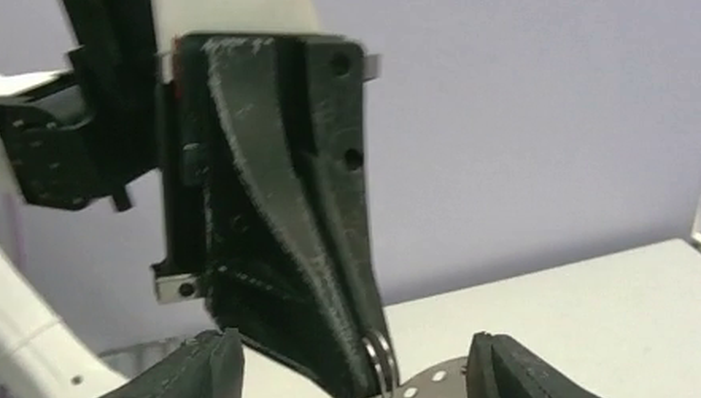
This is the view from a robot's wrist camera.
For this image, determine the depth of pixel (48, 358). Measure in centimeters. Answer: around 50.4 centimeters
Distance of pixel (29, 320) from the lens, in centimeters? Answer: around 50.8 centimeters
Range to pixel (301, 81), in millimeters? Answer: around 232 millimeters
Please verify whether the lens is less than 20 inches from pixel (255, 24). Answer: yes
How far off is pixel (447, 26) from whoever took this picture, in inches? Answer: around 30.1 inches
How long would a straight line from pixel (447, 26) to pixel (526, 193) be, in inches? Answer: around 9.8 inches
